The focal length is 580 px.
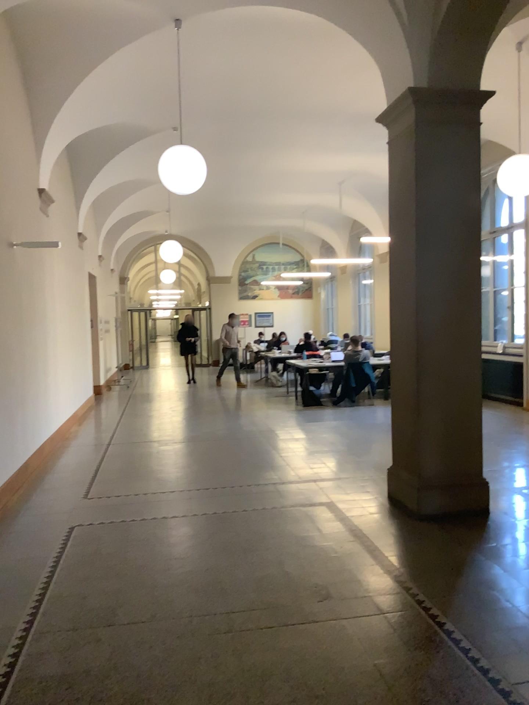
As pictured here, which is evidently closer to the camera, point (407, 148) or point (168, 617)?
point (168, 617)

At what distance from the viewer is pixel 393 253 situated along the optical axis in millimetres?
4871

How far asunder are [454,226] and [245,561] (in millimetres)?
2884

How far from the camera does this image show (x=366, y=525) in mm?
4348

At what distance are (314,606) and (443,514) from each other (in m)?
1.76

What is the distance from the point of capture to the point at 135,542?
4.11 metres

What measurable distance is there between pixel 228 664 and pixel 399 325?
3.01 meters

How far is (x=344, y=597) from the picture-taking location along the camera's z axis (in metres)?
3.24

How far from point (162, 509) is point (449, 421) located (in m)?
2.42

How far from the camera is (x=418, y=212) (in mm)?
4551

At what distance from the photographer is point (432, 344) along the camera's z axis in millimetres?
4562

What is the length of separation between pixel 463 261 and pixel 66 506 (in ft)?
12.5

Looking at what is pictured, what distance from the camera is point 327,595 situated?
327 centimetres

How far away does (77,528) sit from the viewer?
4414 millimetres

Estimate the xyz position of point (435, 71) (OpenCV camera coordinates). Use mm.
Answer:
(1308, -2079, 4445)

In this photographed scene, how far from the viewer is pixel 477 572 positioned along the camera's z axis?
3512 mm

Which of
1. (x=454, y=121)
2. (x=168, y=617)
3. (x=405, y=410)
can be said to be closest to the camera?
(x=168, y=617)

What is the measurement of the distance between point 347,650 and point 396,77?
4.21 metres

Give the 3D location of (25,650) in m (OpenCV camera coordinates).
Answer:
(-1.15, 1.47, 2.81)

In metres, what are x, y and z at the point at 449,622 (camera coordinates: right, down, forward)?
(0.94, 1.41, 2.96)

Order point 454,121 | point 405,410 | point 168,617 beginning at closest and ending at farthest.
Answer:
point 168,617, point 454,121, point 405,410
